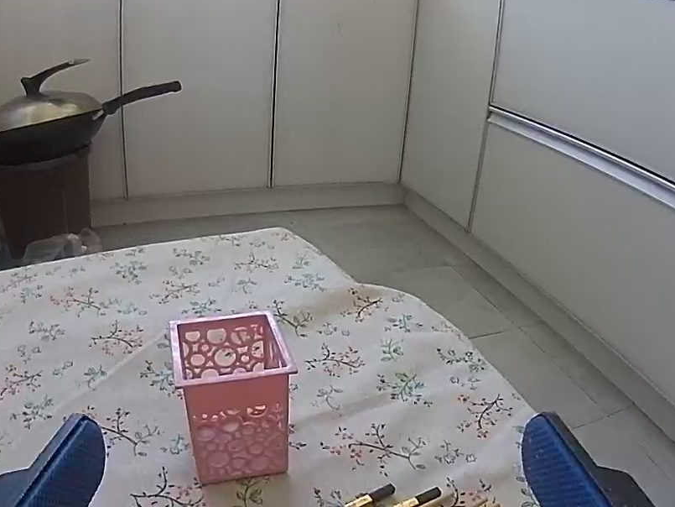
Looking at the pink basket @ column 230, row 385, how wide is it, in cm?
6.7 cm
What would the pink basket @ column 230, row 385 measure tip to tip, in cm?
11.9 cm
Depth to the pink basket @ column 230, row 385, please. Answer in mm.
315 mm
